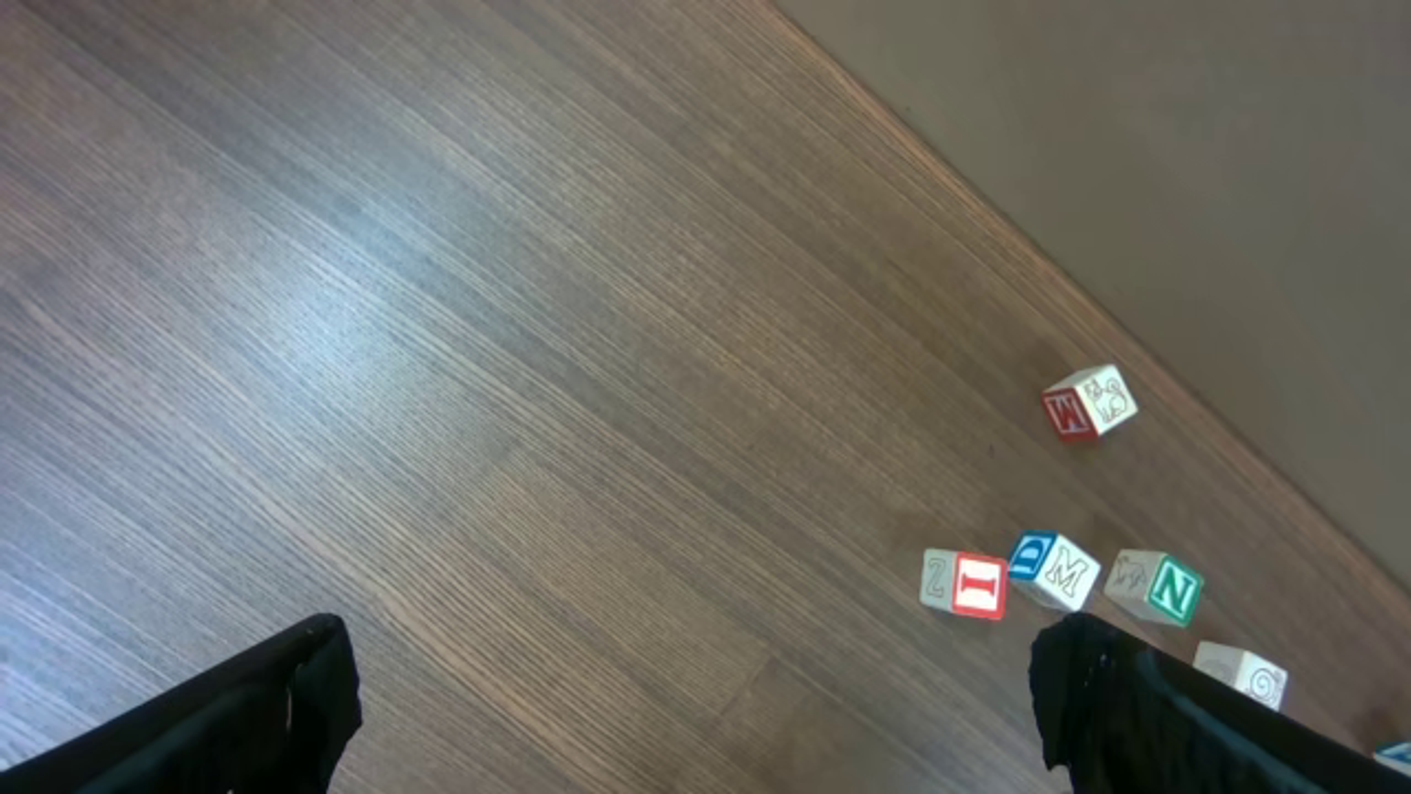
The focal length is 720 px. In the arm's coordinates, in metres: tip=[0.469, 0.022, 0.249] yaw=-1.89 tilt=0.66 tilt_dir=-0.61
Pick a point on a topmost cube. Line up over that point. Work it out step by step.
Topmost cube: pixel (1090, 404)
Spot straight below the gripper: (585, 555)
Gap right in the image ≈ 0.264 m
Gap up in the image ≈ 0.082 m
Image right, in the arm's axes = (cos(yaw), sin(yaw)) = (cos(-1.89), sin(-1.89)) = (-0.314, -0.949)
Image up, in the arm's axes = (-sin(yaw), cos(yaw)) = (0.949, -0.314)
Move = gap right × image right + gap up × image up = 0.264 × (-0.314, -0.949) + 0.082 × (0.949, -0.314) = (-0.005, -0.276) m
Goal = tip + move = (0.469, 0.022) + (-0.005, -0.276) = (0.464, -0.254) m
Distance to move = √((-0.005)² + (-0.276)²) = 0.276 m
Lined up before the move (within 0.02 m)? 0.276 ≥ 0.02, so no
